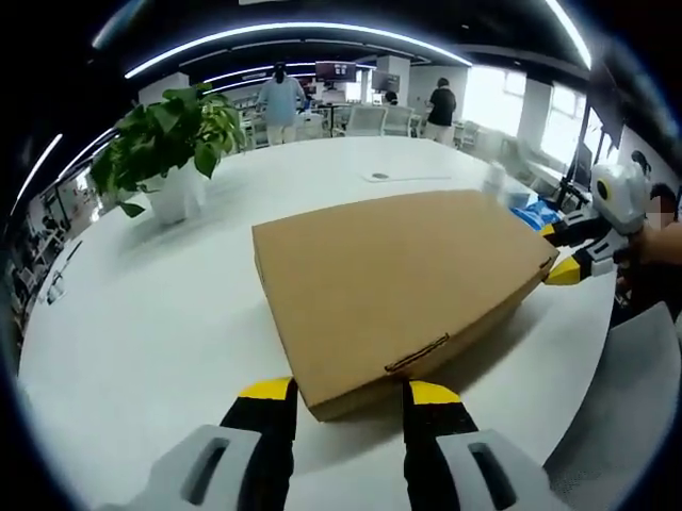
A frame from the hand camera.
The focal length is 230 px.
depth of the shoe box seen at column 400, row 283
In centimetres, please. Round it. About 13 centimetres.
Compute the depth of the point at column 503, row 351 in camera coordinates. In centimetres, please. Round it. About 20 centimetres.
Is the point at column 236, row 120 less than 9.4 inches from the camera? Nope.
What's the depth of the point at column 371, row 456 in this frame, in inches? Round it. I'd estimate 5 inches.
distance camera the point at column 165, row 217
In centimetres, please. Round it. Its depth is about 35 centimetres.
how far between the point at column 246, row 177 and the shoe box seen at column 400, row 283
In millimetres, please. Best guess: 590 millimetres.
